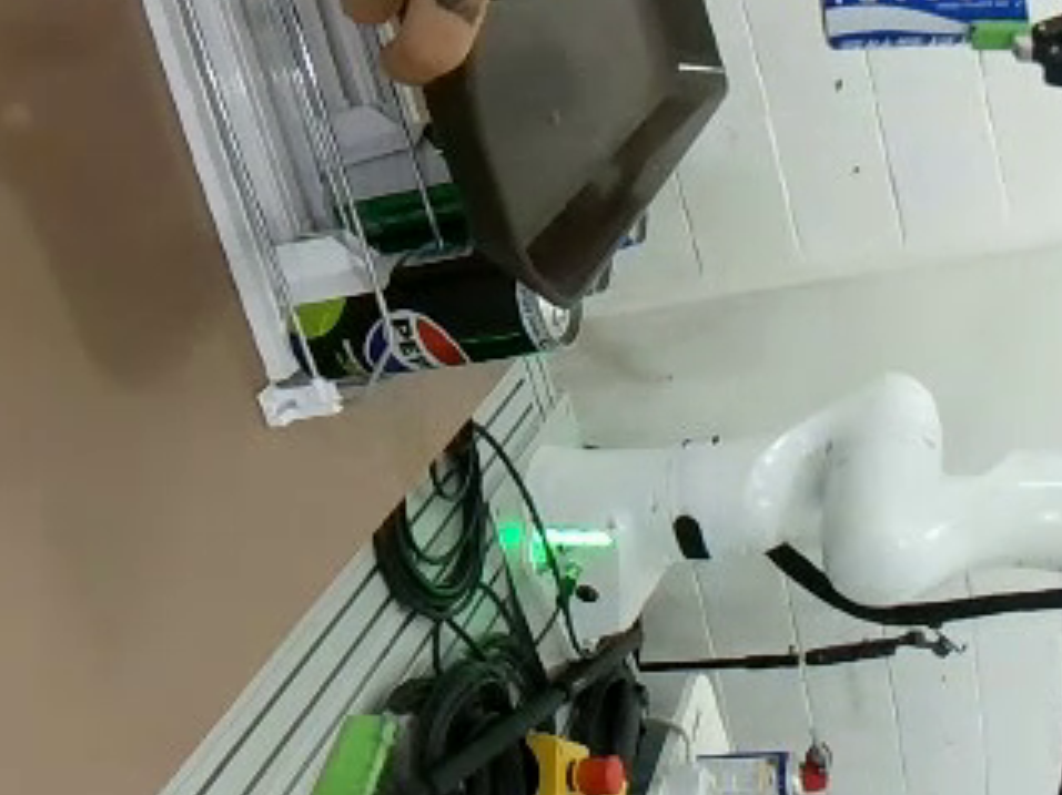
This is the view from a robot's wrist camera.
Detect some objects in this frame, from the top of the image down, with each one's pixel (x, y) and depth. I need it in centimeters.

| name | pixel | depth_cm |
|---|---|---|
| black green can | [414, 221] | 61.3 |
| black green can | [447, 311] | 53.6 |

